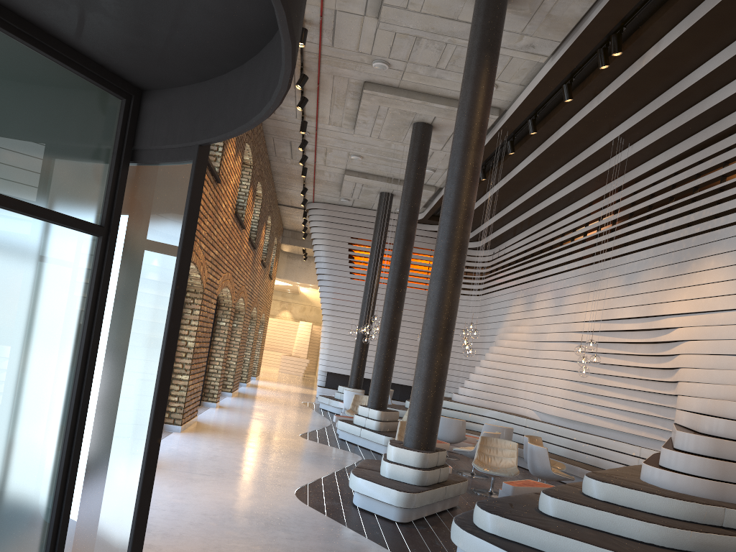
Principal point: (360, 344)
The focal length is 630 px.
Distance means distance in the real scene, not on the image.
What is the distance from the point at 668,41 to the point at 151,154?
22.5 feet

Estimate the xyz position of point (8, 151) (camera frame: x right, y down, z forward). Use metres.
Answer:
(-1.37, -0.75, 2.47)

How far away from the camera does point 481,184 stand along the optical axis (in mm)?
14582

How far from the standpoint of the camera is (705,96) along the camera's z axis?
26.4 feet

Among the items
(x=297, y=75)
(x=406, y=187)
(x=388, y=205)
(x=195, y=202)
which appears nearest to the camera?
(x=195, y=202)

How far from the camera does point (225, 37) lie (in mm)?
2296

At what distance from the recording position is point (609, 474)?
6.10m

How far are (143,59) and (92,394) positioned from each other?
1.52m

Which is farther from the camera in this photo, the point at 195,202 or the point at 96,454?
the point at 96,454

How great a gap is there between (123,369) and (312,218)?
17.8m

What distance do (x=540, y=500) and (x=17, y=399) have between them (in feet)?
14.3

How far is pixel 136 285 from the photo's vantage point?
116 inches

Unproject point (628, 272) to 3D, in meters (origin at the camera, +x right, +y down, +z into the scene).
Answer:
(4.25, -1.15, 10.06)

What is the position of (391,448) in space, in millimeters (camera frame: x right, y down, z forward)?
(343, 1164, 7073)

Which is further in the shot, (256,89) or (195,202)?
(195,202)

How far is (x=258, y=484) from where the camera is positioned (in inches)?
286

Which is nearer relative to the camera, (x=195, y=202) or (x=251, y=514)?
(x=195, y=202)

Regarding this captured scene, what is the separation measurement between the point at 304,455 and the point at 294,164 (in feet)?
29.9

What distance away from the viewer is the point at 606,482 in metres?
5.53

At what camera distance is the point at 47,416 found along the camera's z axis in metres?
2.80

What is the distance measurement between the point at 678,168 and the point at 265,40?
8.68m

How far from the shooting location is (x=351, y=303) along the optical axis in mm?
20112

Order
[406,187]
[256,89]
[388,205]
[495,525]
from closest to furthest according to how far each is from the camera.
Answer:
[256,89] < [495,525] < [406,187] < [388,205]
